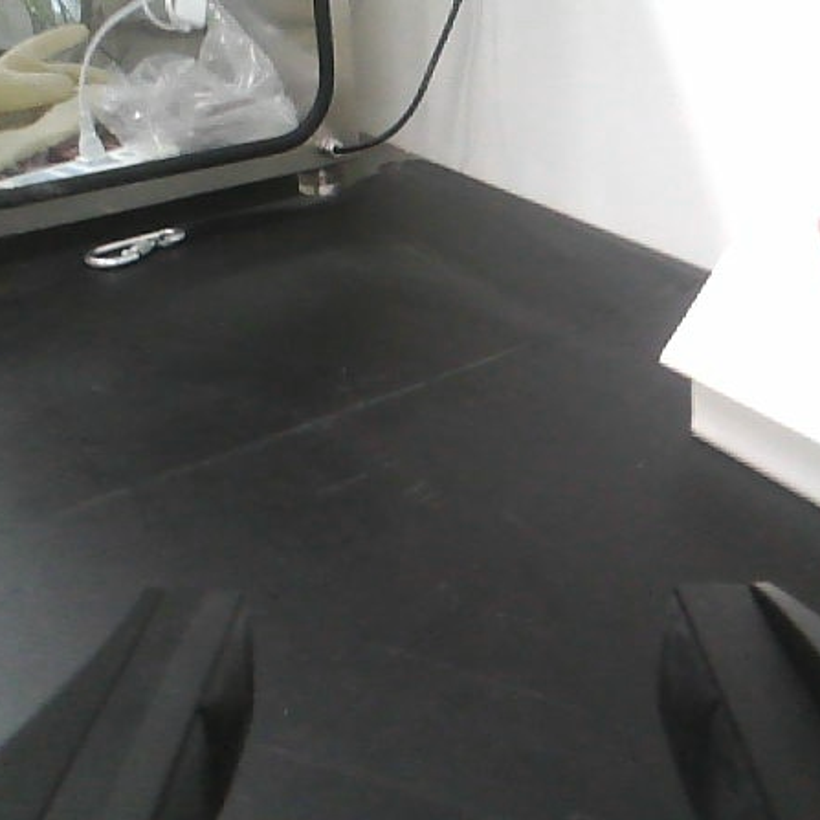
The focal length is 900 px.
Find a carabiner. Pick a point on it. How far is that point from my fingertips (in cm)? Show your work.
Where the fingertips would meet: pixel (461, 640), depth ≈ 12.0 cm
Carabiner: pixel (129, 246), depth ≈ 85.1 cm
Forward = object depth - fingertip depth = 85.1 - 12.0 = 73.1 cm
Right of the fingertips ≈ -31.1 cm
Down from the fingertips ≈ -18.9 cm
Distance = sqrt(forward^2 + right^2 + down^2) = sqrt(73.1^2 + (-31.1)^2 + (-18.9)^2) = 81.7 cm
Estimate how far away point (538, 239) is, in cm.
87.2
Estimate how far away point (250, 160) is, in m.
0.920
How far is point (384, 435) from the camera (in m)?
0.575
